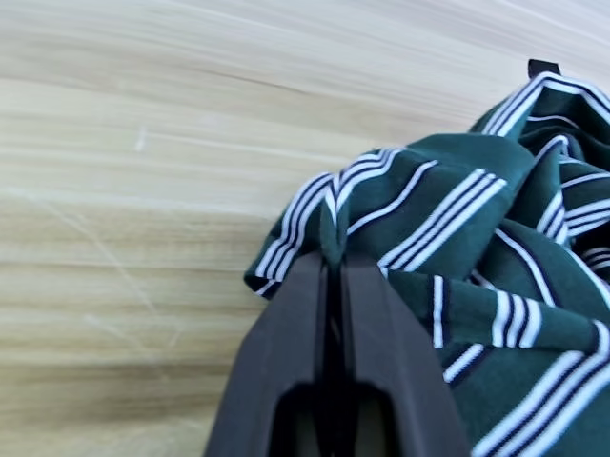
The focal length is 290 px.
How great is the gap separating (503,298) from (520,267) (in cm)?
2.2

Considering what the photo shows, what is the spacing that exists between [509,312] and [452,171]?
0.05 metres

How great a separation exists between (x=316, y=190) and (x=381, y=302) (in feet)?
0.18

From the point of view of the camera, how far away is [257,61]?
0.578 ft

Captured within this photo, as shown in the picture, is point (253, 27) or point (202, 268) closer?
point (202, 268)

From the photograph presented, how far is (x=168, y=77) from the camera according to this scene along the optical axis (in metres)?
0.15

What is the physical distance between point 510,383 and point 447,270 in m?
0.04

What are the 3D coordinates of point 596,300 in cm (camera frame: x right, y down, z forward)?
(9.1, 1.8, 9.0)

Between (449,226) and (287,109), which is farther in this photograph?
(287,109)

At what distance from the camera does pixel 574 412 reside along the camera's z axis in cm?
7.5

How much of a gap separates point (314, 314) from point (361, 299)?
12mm

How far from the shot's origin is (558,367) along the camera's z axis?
84mm

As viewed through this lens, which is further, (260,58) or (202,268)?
(260,58)

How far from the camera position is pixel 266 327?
0.06m

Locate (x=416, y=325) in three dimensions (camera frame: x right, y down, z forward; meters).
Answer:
(0.024, 0.018, 0.065)

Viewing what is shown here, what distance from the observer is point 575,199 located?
11.0 centimetres

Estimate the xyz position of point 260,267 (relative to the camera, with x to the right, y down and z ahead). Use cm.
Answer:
(-1.7, 0.8, 10.3)

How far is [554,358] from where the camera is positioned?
0.278 feet

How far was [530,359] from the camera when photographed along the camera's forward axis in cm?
8.6

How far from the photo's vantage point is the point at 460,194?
3.87 inches

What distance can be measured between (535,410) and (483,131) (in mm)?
99
